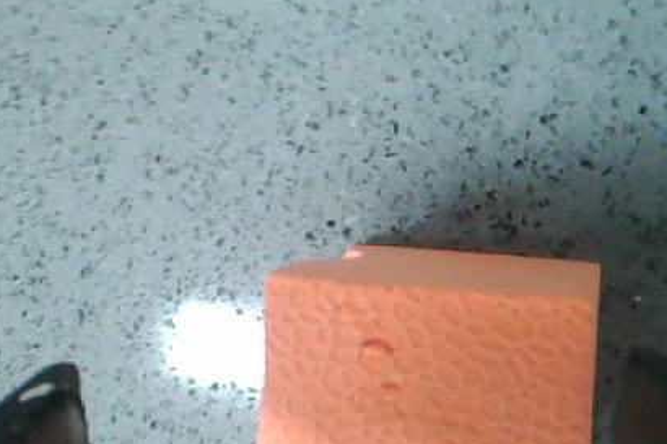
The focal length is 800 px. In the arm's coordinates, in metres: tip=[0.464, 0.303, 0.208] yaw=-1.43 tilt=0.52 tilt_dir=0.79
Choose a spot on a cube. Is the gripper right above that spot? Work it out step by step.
Cube: pixel (428, 422)
Spot straight below the gripper: (417, 385)
Gap right in the image ~ 0.002 m
Gap up in the image ~ -0.007 m
Image right, in the arm's axes = (cos(yaw), sin(yaw)) = (cos(-1.43), sin(-1.43)) = (0.140, -0.990)
Image up, in the arm's axes = (-sin(yaw), cos(yaw)) = (0.990, 0.140)
Move = gap right * image right + gap up * image up = 0.002 * (0.140, -0.990) + (-0.007) * (0.990, 0.140) = (-0.007, -0.003) m
Goal = tip + move = (0.464, 0.303) + (-0.007, -0.003) = (0.457, 0.300) m
Length of the move = sqrt((-0.007)**2 + (-0.003)**2) = 0.008 m
Lined up (within 0.02 m)? 0.008 < 0.02, so yes
